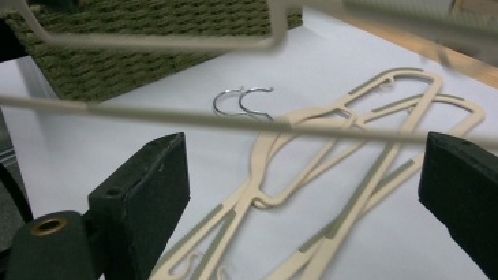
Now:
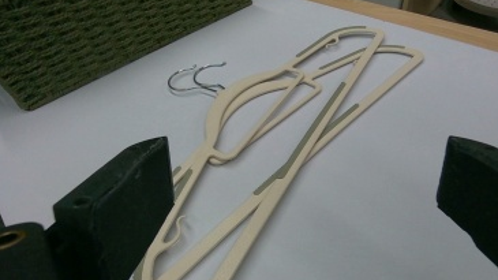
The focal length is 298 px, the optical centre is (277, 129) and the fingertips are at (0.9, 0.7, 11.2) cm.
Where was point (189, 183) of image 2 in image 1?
[232, 227]
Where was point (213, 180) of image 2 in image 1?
[257, 226]
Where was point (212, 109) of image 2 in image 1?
[258, 142]
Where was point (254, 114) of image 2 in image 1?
[302, 154]
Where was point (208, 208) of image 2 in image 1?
[250, 259]
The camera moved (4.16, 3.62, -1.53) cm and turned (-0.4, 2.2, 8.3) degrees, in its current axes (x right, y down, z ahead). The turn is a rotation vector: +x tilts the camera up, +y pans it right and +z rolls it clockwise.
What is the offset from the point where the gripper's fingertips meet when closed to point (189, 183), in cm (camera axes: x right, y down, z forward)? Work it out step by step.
Match in image 1: (232, 227)
Lens distortion: small
With the camera's turn undone = (232, 227) rotated by (0.4, -2.2, -8.3) degrees = (235, 232)
Disparity in y = 232 − 183 = 49 px
Pixels from centre = 232 − 129 = 103 px
Depth = (focal length × move down − pixels from centre × move ahead) ÷ disparity = (298 × 3.62 − 103 × (-1.53)) ÷ 49 = (1078.76 − (-157.59)) ÷ 49 = 1236.35 ÷ 49 = 25.2 cm
Right of the camera = (x − centre x) × depth ÷ focal length = (189 − 277) × 25.2 ÷ 298 = -7.4 cm
Down from the camera = (y − centre y) × depth ÷ focal length = (183 − 129) × 25.2 ÷ 298 = 4.6 cm
Offset = (right, down, depth) − fingertips = (-7.4, 4.6, 25.2) − (0.9, 0.7, 11.2) = (-8.3, 3.9, 14.0) cm
Would closing now pinch that exact spot? no
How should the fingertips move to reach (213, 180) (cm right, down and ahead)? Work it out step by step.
Match in image 1: (257, 226)
Lens distortion: small
With the camera's turn undone = (257, 226) rotated by (0.4, -2.2, -8.3) degrees = (260, 227)
Disparity in x = 260 − 213 = 47 px
Pixels from centre = 260 − 277 = -17 px
Depth = (focal length × move right − pixels from centre × move ahead) ÷ disparity = (298 × 4.16 − (-17) × (-1.53)) ÷ 47 = (1239.68 − 26.01) ÷ 47 = 1213.67 ÷ 47 = 25.8 cm
Right of the camera = (x − centre x) × depth ÷ focal length = (213 − 277) × 25.8 ÷ 298 = -5.5 cm
Down from the camera = (y − centre y) × depth ÷ focal length = (180 − 129) × 25.8 ÷ 298 = 4.4 cm
Offset = (right, down, depth) − fingertips = (-5.5, 4.4, 25.8) − (0.9, 0.7, 11.2) = (-6.4, 3.7, 14.6) cm
Would closing now pinch that exact spot? no
